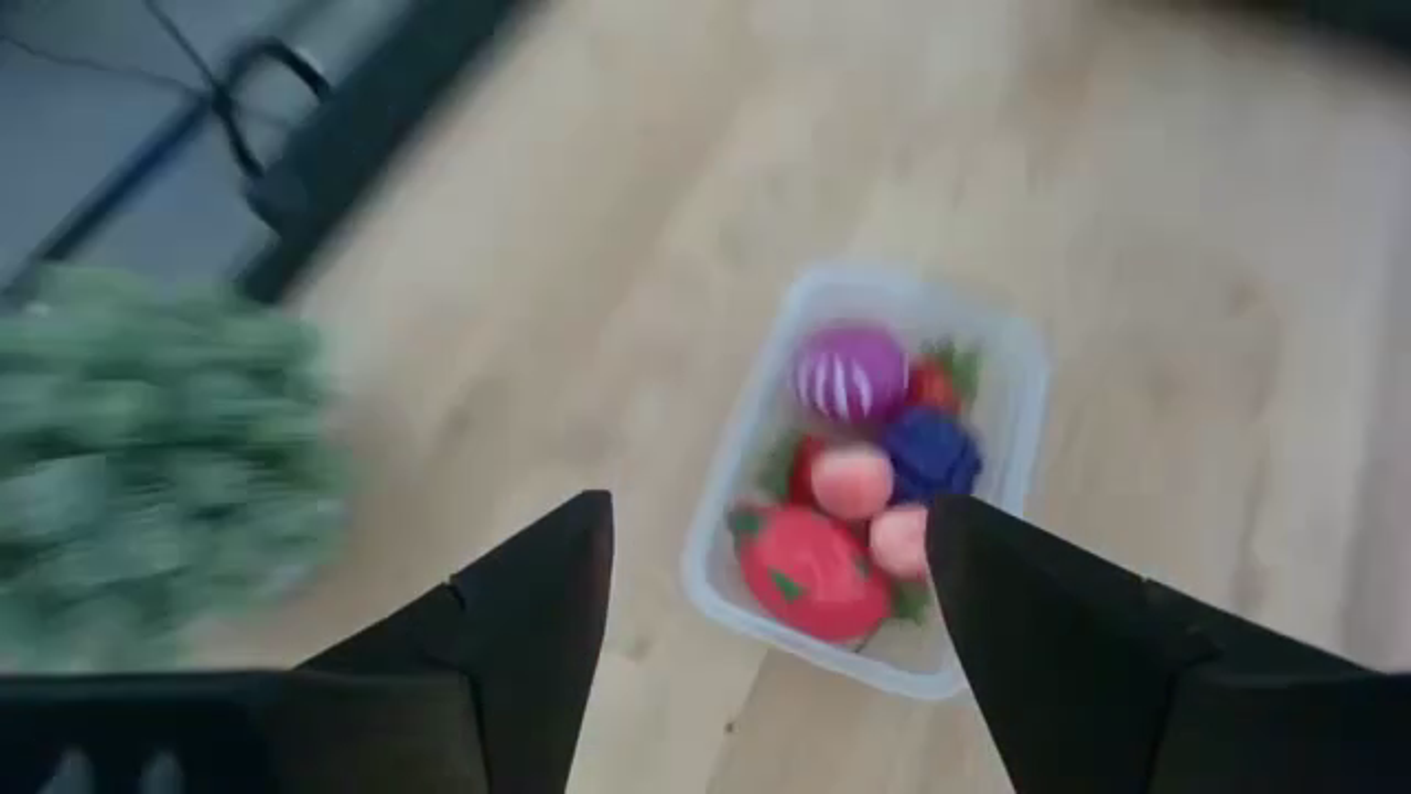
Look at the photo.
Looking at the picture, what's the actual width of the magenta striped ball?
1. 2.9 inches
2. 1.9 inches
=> 2. 1.9 inches
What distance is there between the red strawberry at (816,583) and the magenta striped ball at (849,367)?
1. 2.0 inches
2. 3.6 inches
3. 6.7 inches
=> 2. 3.6 inches
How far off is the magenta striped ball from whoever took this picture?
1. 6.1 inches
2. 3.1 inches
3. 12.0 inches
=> 3. 12.0 inches
